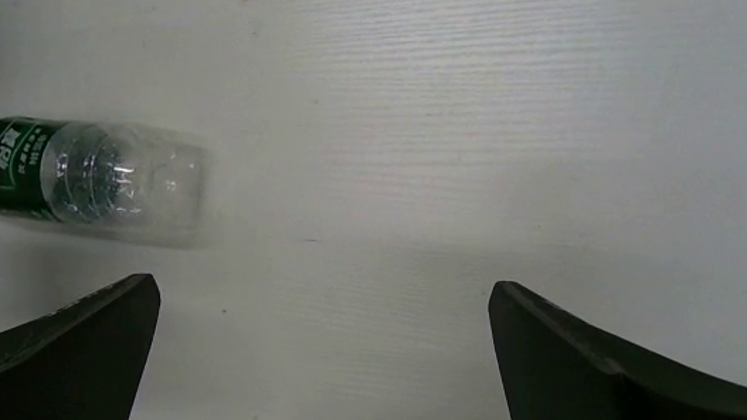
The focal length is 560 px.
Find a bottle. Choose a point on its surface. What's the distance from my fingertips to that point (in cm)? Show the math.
Where the fingertips would meet: pixel (322, 291), depth ≈ 14.9 cm
Bottle: pixel (114, 179), depth ≈ 30.7 cm
Ahead = object depth − fingertip depth = 30.7 − 14.9 = 15.8 cm
Right of the fingertips ≈ -12.3 cm
Down from the fingertips ≈ -4.4 cm
Total distance = √(ahead² + right² + down²) = √(15.8² + (-12.3)² + (-4.4)²) = 20.5 cm
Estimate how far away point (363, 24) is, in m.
0.313
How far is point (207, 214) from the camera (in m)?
0.352
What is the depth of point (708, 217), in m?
0.266
